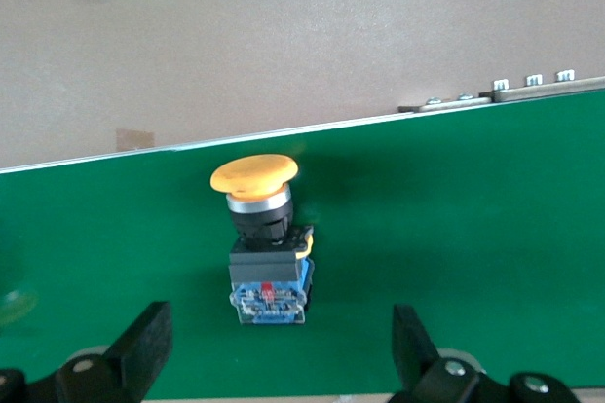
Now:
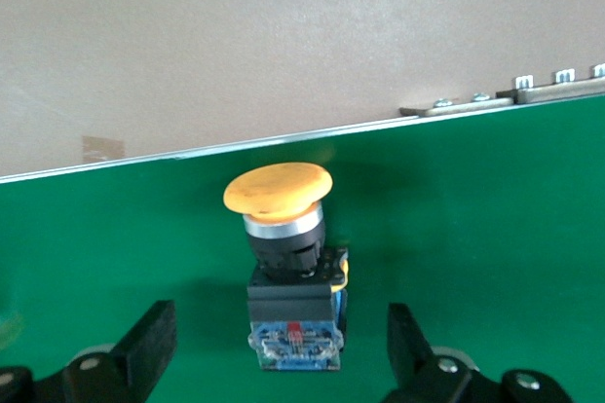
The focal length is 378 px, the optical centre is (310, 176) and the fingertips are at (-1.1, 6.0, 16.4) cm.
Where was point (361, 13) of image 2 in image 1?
[366, 23]
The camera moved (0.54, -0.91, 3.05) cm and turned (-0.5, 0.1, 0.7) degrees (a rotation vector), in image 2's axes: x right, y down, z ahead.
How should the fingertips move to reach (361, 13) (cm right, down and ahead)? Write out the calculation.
Same point in image 1: (366, 23)
Lens distortion: small
Corrected for the turn = (366, 23) rotated by (0.5, -0.1, -0.7) degrees = (364, 19)
Shift in y = 19 − 13 = 6 px, too small to triangulate
Depth by eye ≈ 20.4 cm
Right of the camera = (x − centre x) × depth ÷ focal length = (361 − 310) × 20.4 ÷ 378 = 2.8 cm
Down from the camera = (y − centre y) × depth ÷ focal length = (13 − 176) × 20.4 ÷ 378 = -8.8 cm
From the fingertips = (right, down, depth) − fingertips = (2.8, -8.8, 20.4) − (-1.1, 6.0, 16.4) = (3.9, -14.8, 4.0) cm
Would the fingertips close on that exact spot? no
